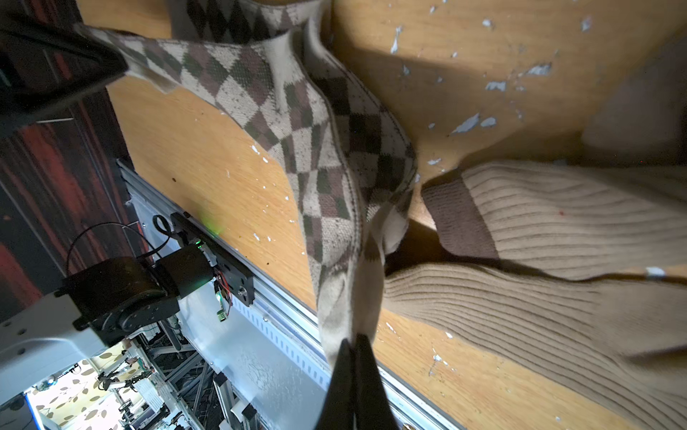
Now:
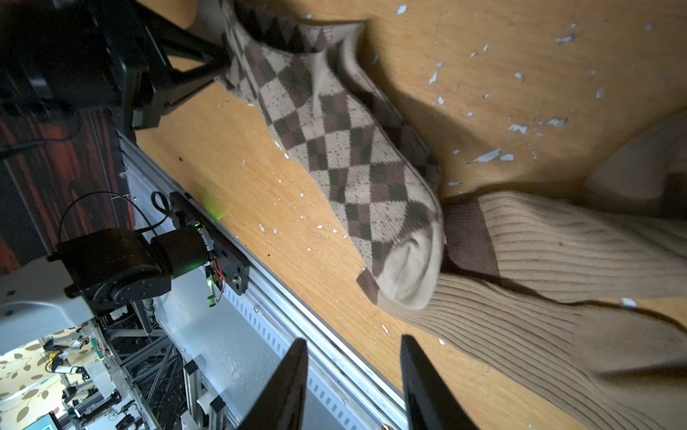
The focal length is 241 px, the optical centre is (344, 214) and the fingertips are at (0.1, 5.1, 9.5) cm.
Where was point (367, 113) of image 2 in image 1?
[324, 105]
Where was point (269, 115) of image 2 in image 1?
[237, 120]
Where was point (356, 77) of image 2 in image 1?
[325, 61]
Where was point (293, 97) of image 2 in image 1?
[253, 94]
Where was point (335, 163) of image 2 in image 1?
[301, 166]
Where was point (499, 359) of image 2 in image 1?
[512, 348]
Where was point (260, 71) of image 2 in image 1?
[209, 72]
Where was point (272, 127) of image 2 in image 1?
[245, 132]
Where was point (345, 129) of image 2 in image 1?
[308, 125]
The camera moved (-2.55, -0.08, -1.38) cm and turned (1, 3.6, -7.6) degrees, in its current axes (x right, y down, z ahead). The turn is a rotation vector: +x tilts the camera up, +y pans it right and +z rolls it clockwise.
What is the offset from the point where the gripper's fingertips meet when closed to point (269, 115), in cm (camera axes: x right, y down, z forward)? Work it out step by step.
In image 1: (237, 120)
Lens distortion: small
Corrected for the turn = (237, 120) rotated by (-1, -3.6, 7.6) degrees = (233, 108)
Disparity in x = 233 - 269 = -36 px
Pixels from centre = 233 - 344 = -111 px
Depth = (focal length × move right - pixels from centre × move ahead) / disparity = (241 × (-2.55) - (-111) × (-1.38)) / (-36) = (-614.55 - 153.18) / (-36) = -767.73 / (-36) = 21.3 cm
Right of the camera ≈ -6.6 cm
Down from the camera ≈ -8.2 cm
Offset = (right, down, depth) - fingertips = (-6.6, -8.2, 21.3) - (0.1, 5.1, 9.5) = (-6.7, -13.3, 11.8) cm
Would closing now pinch that exact spot? no
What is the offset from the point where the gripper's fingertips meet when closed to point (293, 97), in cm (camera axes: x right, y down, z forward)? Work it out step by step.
In image 1: (253, 94)
Lens distortion: small
Corrected for the turn = (253, 94) rotated by (-1, -3.6, 7.6) degrees = (253, 84)
Disparity in x = 253 - 293 = -40 px
Pixels from centre = 253 - 344 = -91 px
Depth = (focal length × move right - pixels from centre × move ahead) / disparity = (241 × (-2.55) - (-91) × (-1.38)) / (-40) = (-614.55 - 125.58) / (-40) = -740.13 / (-40) = 18.5 cm
Right of the camera ≈ -3.9 cm
Down from the camera ≈ -8.4 cm
Offset = (right, down, depth) - fingertips = (-3.9, -8.4, 18.5) - (0.1, 5.1, 9.5) = (-4.0, -13.5, 9.0) cm
Would closing now pinch that exact spot? no
